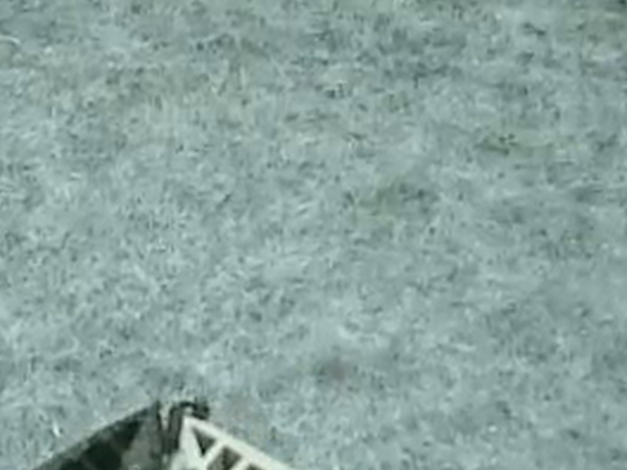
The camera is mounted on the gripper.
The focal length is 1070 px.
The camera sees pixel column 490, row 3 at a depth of 19.6 cm.
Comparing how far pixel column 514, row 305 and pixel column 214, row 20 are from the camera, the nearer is pixel column 514, row 305.
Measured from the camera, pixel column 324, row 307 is 17.5 cm away.
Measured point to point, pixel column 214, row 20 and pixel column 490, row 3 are 5.0 cm apart.
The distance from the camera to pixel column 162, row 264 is 18.2 cm.
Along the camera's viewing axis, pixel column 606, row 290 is 17.2 cm out.
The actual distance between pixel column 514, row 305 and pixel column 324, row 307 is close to 3.0 cm.
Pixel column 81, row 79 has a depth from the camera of 20.0 cm.
